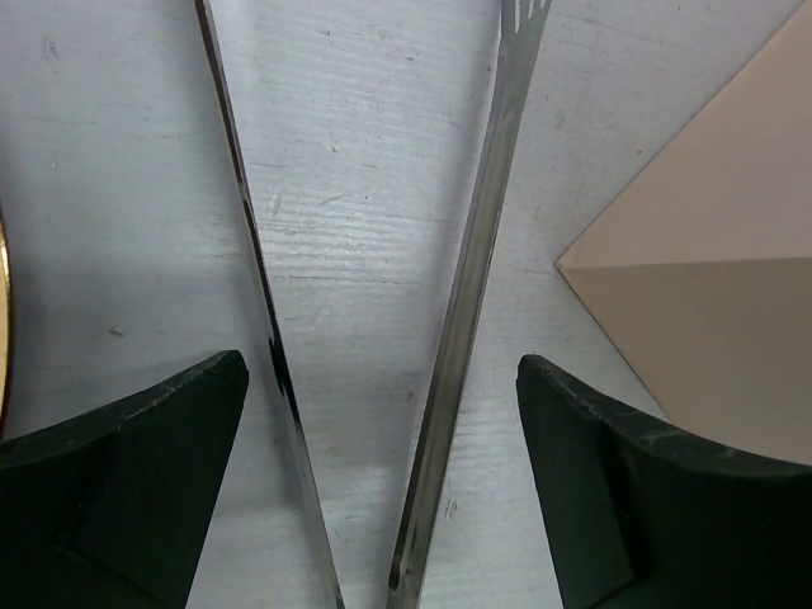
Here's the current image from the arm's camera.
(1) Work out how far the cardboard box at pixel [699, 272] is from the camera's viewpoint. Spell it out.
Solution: Thirteen centimetres
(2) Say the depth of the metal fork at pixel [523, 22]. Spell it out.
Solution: Eighteen centimetres
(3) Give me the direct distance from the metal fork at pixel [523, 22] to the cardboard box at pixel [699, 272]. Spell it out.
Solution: Eleven centimetres
